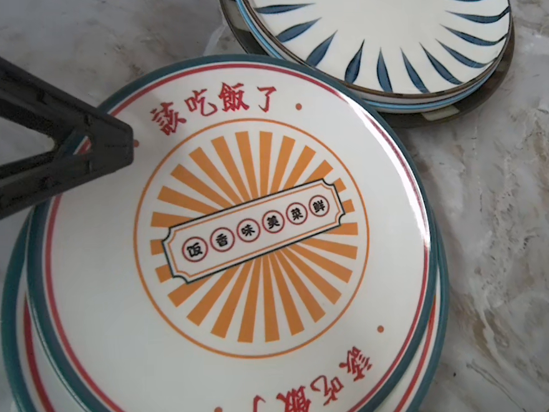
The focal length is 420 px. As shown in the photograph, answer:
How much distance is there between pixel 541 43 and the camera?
32.9 cm

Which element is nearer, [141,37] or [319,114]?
[319,114]

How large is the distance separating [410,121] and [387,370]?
14.6cm

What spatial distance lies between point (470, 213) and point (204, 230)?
16.9 centimetres

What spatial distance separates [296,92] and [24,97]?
0.119 metres

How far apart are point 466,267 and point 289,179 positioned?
0.408 ft

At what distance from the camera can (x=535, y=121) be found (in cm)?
29.5

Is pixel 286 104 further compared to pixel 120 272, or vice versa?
pixel 286 104

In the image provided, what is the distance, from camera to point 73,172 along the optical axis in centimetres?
18.1

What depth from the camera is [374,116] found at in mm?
234

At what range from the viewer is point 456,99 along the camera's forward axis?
25.9 centimetres

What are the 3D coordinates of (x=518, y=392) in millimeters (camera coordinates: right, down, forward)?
(140, 102, 216)

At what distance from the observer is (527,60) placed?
32.0cm

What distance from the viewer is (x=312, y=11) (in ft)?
0.947

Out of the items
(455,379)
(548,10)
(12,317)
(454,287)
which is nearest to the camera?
(12,317)

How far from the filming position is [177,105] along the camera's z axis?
22.8 cm

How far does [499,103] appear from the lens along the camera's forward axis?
300 millimetres

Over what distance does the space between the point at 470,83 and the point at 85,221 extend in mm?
226

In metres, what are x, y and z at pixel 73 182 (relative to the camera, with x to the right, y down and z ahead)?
(-0.070, -0.008, 0.176)

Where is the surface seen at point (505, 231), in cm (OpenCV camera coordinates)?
(15.6, 1.7, 25.6)

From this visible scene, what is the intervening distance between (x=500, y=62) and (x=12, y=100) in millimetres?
280

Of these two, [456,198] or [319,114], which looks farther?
[456,198]

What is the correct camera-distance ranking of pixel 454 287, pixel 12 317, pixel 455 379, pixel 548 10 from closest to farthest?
pixel 12 317
pixel 455 379
pixel 454 287
pixel 548 10
